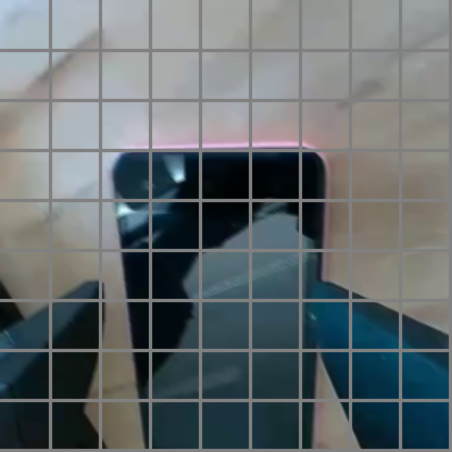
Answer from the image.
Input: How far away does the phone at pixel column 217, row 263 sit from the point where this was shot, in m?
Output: 0.133
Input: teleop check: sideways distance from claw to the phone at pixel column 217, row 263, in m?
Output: 0.006 to the right
